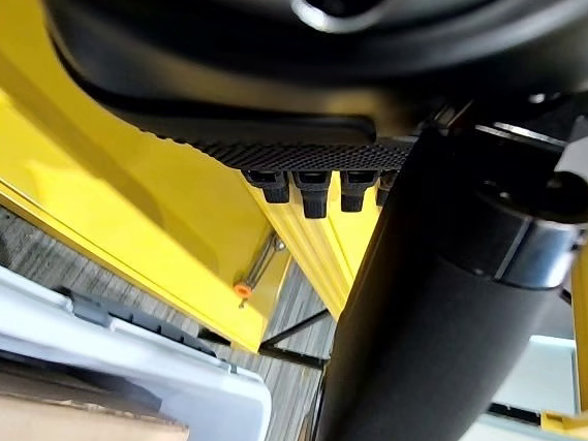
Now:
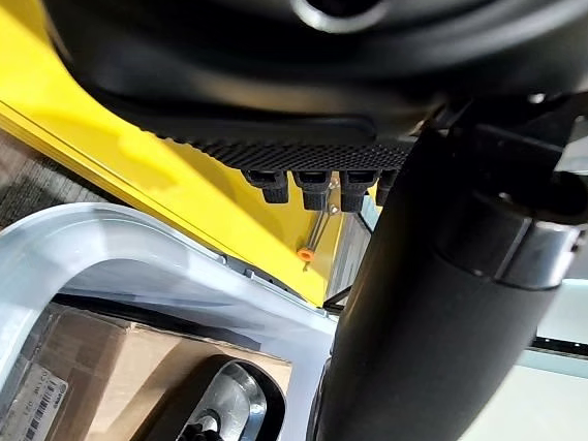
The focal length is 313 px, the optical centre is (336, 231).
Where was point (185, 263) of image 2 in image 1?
[4, 312]
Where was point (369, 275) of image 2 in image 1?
on the gripper
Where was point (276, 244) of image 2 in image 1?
[210, 277]
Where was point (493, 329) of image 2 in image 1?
on the gripper
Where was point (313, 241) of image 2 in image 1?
[255, 275]
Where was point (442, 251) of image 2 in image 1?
on the gripper
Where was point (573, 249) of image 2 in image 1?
on the gripper
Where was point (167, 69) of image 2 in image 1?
on the gripper
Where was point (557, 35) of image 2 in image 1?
on the gripper
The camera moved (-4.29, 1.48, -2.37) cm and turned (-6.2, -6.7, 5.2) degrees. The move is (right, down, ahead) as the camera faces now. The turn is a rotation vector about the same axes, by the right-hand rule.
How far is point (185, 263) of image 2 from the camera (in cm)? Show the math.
Match in image 1: (4, 312)
Lens distortion: small
Without the rotation = (4, 312) rotated by (6.2, 6.7, -5.2) degrees = (86, 295)
Parallax in x = 86 - 185 = -99 px
Pixels from centre = 86 - 336 = -250 px
Depth = (focal length * move right - pixels from centre * move ahead) / parallax = (313 * (-4.29) - (-250) * (-2.37)) / (-99) = (-1342.77 - 592.5) / (-99) = -1935.27 / (-99) = 19.5 cm
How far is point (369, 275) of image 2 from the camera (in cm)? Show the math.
Match in image 1: it moves with the camera, so can't triangulate
Estimated depth: about 7.0 cm
